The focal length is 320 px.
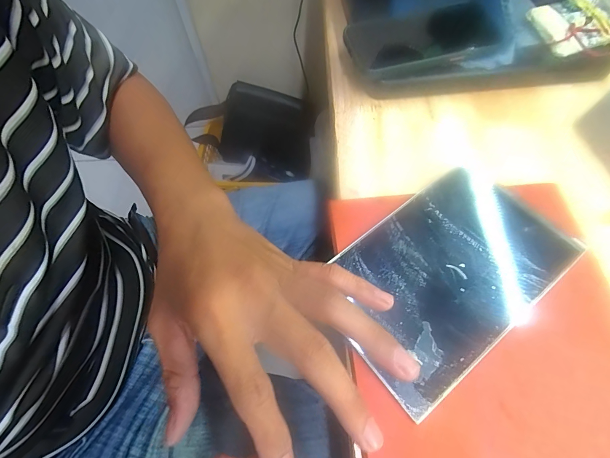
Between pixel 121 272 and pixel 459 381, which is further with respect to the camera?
pixel 121 272

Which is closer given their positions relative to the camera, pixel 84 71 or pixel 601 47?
pixel 84 71

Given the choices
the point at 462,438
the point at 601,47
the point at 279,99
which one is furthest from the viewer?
the point at 279,99

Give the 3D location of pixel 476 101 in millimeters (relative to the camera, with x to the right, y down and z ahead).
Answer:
(168, -125, 314)

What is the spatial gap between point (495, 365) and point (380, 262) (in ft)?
0.322

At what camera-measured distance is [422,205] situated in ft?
0.849

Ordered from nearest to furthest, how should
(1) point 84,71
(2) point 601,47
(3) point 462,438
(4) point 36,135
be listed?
(3) point 462,438 → (4) point 36,135 → (1) point 84,71 → (2) point 601,47

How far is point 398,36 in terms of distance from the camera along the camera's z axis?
1.485 feet

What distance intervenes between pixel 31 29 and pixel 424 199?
303mm

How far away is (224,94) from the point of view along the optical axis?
0.877 metres

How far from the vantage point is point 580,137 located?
0.285m

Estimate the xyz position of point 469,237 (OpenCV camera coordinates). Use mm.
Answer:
(125, 7, 244)

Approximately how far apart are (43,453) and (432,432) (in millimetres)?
332

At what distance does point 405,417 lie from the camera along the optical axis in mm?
198

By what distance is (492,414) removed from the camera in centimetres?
19.9

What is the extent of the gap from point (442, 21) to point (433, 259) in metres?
0.315

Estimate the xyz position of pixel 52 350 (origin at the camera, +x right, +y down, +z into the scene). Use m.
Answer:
(-0.194, 0.093, 0.246)

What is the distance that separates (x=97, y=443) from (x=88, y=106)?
31.3 cm

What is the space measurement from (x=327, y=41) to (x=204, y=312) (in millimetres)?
346

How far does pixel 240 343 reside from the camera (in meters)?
0.152

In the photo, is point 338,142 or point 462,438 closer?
point 462,438

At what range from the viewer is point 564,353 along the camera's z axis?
0.692 feet

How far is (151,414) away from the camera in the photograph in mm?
330
